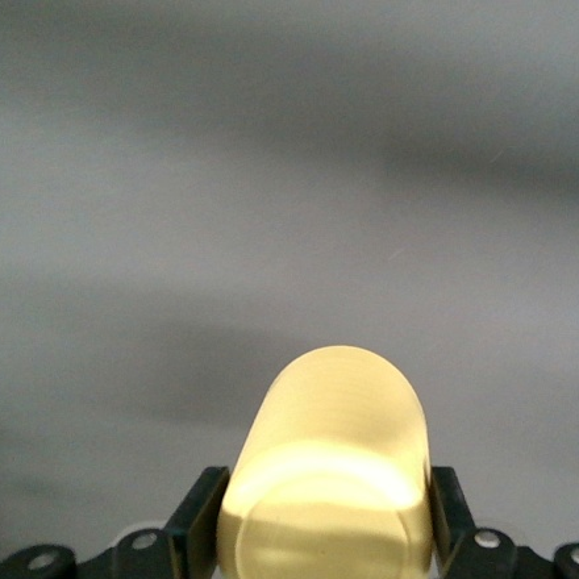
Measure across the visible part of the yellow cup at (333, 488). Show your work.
True size: about 5.2 cm
Edges: (228, 488), (427, 488)
Size in the image = 427 - 228 = 199 px
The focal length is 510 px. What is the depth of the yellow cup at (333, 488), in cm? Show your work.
Depth = focal length * true size / size in the image = 510 * 5.2 / 199 = 13.3 cm
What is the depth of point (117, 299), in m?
0.42
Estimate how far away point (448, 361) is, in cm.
42.8
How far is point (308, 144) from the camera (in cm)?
39.9
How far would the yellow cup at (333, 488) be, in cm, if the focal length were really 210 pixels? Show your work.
Depth = focal length * true size / size in the image = 210 * 5.2 / 199 = 5.5 cm
